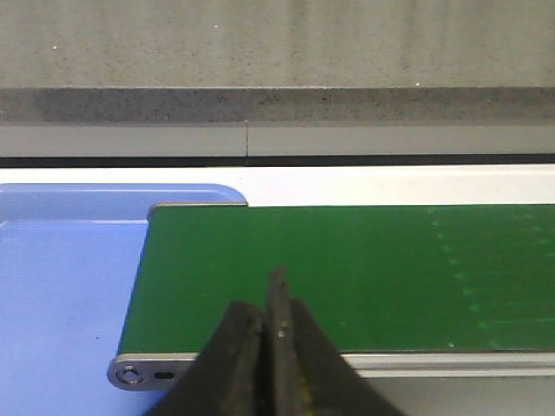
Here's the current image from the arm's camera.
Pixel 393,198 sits 58.1 centimetres from the camera.
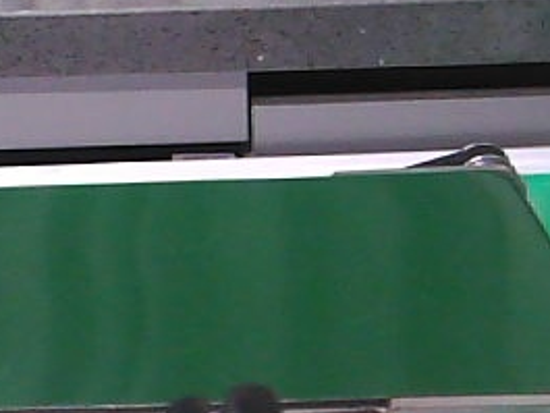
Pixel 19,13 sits 56.8 centimetres from the camera.
